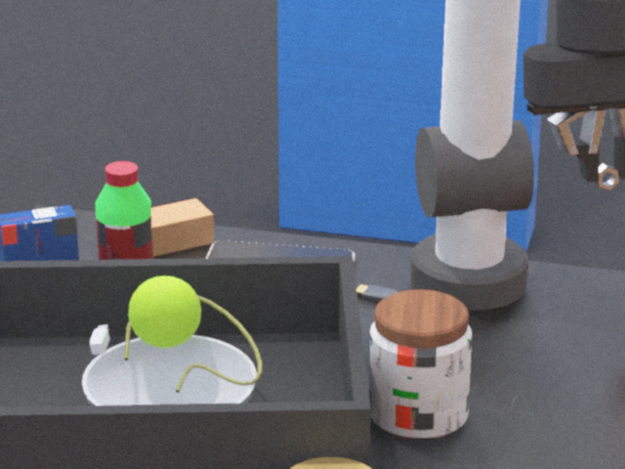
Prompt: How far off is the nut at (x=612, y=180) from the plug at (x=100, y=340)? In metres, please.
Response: 0.47

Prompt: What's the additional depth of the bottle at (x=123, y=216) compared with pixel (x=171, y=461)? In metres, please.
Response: 0.28

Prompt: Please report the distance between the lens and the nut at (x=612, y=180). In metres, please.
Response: 1.36

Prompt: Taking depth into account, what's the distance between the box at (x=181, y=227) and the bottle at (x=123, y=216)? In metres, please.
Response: 0.11

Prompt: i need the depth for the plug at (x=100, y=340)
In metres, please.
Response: 1.58

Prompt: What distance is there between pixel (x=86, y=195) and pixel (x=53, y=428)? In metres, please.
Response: 1.96

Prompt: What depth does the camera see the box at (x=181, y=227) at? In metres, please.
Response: 1.84

